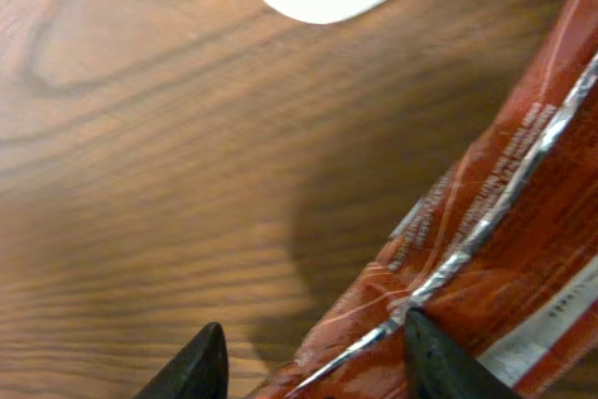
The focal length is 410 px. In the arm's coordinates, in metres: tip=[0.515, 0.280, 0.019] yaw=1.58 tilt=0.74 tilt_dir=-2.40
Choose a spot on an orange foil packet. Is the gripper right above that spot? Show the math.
Orange foil packet: at (563, 219)
Where the gripper would land: (312, 351)
Error right in the image: about 0.053 m
Error up in the image: about 0.031 m
Image right, in the arm's axes = (cos(yaw), sin(yaw)) = (cos(1.58), sin(1.58)) = (-0.009, 1.000)
Image up, in the arm's axes = (-sin(yaw), cos(yaw)) = (-1.000, -0.009)
Move = error right * image right + error up * image up = 0.053 * (-0.009, 1.000) + 0.031 * (-1.000, -0.009) = (-0.031, 0.053) m
New position = tip + move = (0.515, 0.280) + (-0.031, 0.053) = (0.484, 0.333) m
Distance to move = sqrt((-0.031)^2 + 0.053^2) = 0.061 m
Lined up (within 0.02 m)? 0.061 >= 0.02, so no
